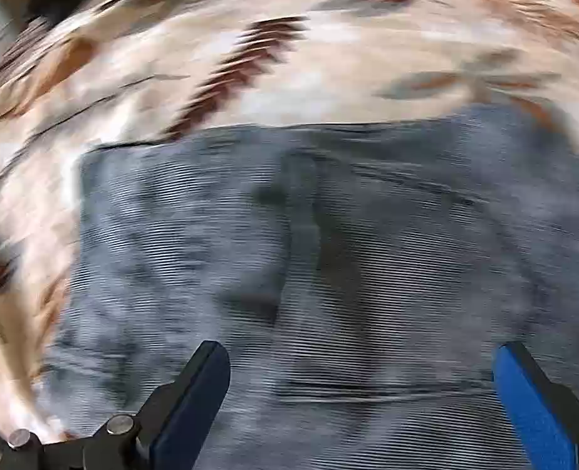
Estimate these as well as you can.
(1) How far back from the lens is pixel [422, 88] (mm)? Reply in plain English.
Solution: Seen from the camera, pixel [422, 88] lies at a depth of 267 millimeters.
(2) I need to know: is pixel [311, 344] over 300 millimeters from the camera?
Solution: No
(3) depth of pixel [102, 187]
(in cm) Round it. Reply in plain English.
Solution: The camera is separated from pixel [102, 187] by 21 centimeters.
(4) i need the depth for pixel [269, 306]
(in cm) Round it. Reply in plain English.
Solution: Seen from the camera, pixel [269, 306] lies at a depth of 15 centimeters.
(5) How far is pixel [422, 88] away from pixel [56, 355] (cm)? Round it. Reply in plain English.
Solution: The real-world distance between pixel [422, 88] and pixel [56, 355] is approximately 31 centimeters.
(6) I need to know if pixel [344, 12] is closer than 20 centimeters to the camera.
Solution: No
